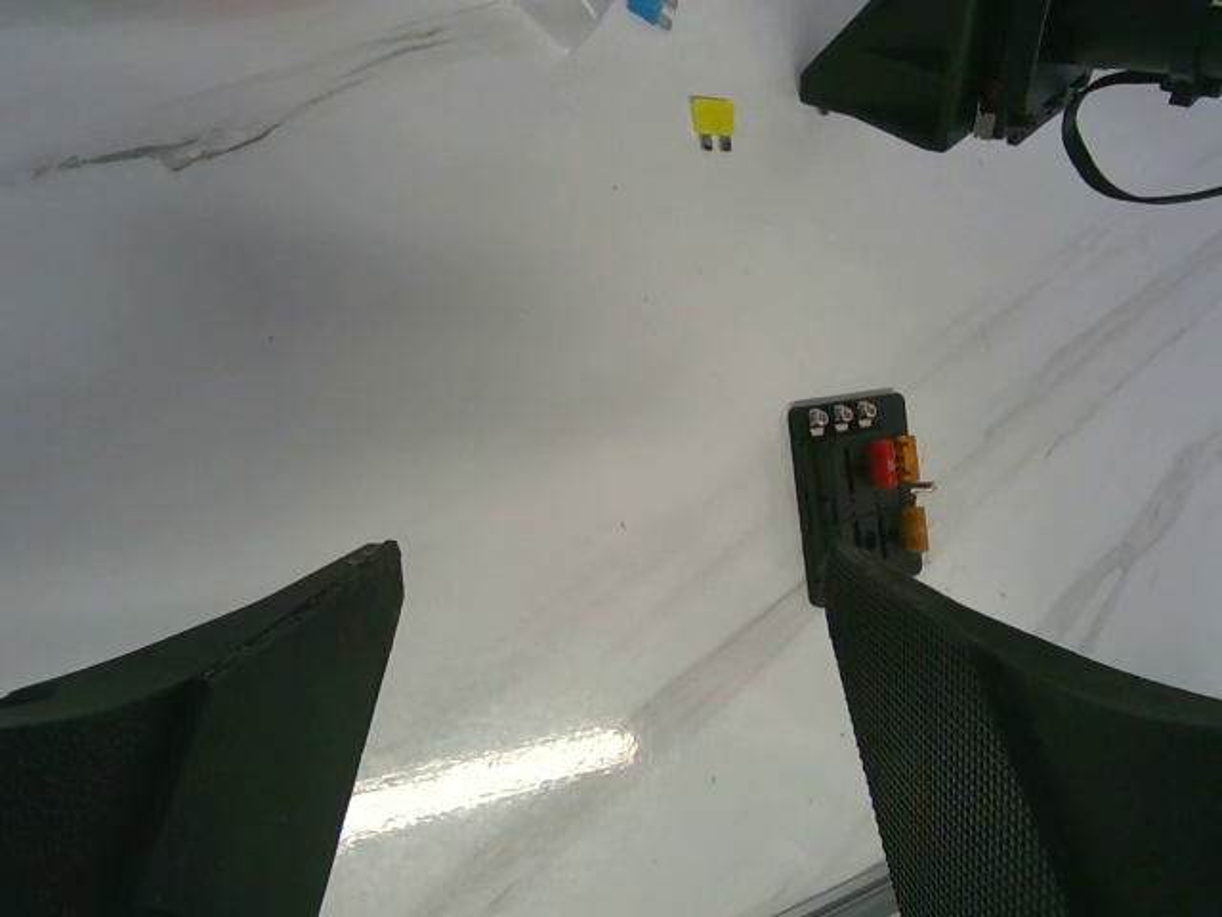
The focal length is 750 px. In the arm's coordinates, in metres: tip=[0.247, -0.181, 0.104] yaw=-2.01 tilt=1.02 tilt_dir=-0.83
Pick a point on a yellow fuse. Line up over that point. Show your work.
Yellow fuse: at (711, 113)
Spot straight below the gripper: (424, 526)
Error right in the image ≈ 0.112 m
Error up in the image ≈ 0.159 m
Image right, in the arm's axes = (cos(yaw), sin(yaw)) = (cos(-2.01), sin(-2.01)) = (-0.425, -0.905)
Image up, in the arm's axes = (-sin(yaw), cos(yaw)) = (0.905, -0.425)
Move = error right × image right + error up × image up = 0.112 × (-0.425, -0.905) + 0.159 × (0.905, -0.425) = (0.096, -0.169) m
Target = tip + move = (0.247, -0.181) + (0.096, -0.169) = (0.343, -0.350) m
Length of the move = √(0.096² + (-0.169)²) = 0.194 m
Lined up to begin with (within 0.02 m)? 0.194 ≥ 0.02, so no
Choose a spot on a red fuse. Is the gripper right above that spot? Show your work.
Red fuse: at (884, 476)
Spot straight below the gripper: (424, 526)
Error right in the image ≈ 0.180 m
Error up in the image ≈ 0.016 m
Image right, in the arm's axes = (cos(yaw), sin(yaw)) = (cos(-2.01), sin(-2.01)) = (-0.425, -0.905)
Image up, in the arm's axes = (-sin(yaw), cos(yaw)) = (0.905, -0.425)
Move = error right × image right + error up × image up = 0.180 × (-0.425, -0.905) + 0.016 × (0.905, -0.425) = (-0.062, -0.170) m
Target = tip + move = (0.247, -0.181) + (-0.062, -0.170) = (0.185, -0.351) m
Length of the move = √((-0.062)² + (-0.170)²) = 0.181 m
Lined up (within 0.02 m)? 0.181 ≥ 0.02, so no
